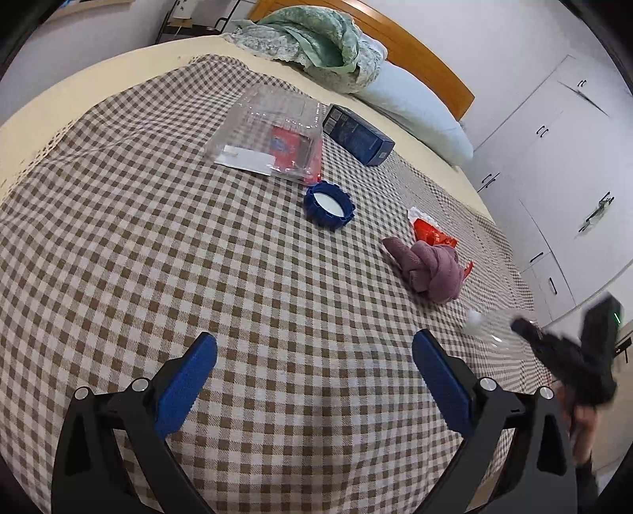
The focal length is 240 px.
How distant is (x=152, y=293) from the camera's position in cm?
12.4

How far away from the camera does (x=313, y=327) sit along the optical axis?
0.17m

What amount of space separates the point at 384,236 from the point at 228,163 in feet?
0.62

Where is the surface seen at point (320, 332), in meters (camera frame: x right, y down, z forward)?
(0.004, 0.046, 0.169)

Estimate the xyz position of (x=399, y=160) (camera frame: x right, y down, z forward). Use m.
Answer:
(0.217, -0.273, 0.554)

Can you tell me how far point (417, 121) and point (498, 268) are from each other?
0.78 m

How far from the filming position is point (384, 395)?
0.16 metres

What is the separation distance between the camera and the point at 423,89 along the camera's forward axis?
3.029ft

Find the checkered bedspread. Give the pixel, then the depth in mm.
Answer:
(158, 245), 141 mm

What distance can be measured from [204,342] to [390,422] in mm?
141

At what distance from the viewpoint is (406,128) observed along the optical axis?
978 millimetres

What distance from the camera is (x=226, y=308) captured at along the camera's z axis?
0.14m

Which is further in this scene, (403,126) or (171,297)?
(403,126)

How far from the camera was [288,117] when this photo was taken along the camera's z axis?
18.9 centimetres

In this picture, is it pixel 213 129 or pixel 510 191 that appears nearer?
pixel 213 129

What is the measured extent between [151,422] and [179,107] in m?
0.32

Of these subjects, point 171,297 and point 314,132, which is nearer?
point 171,297

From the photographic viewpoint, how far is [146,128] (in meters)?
0.17
